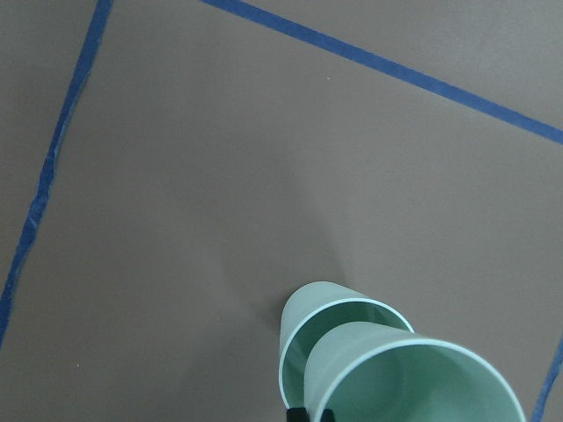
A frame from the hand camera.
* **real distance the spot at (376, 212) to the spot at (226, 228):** 4.2 in
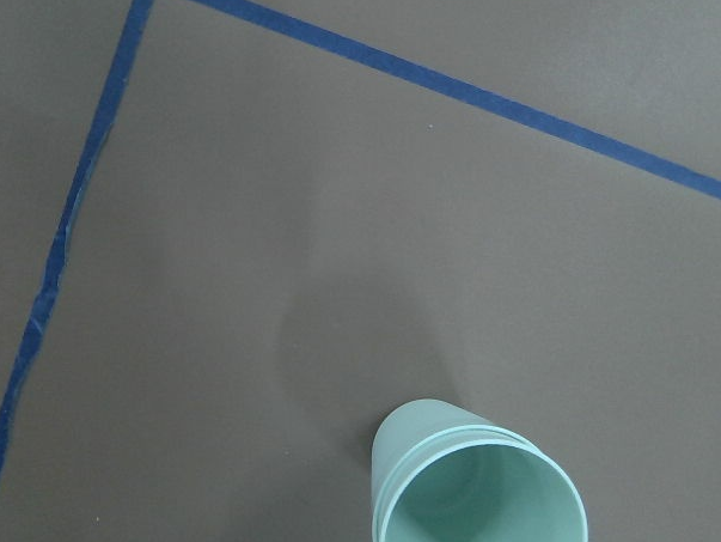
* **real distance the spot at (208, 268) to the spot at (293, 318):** 2.0 in
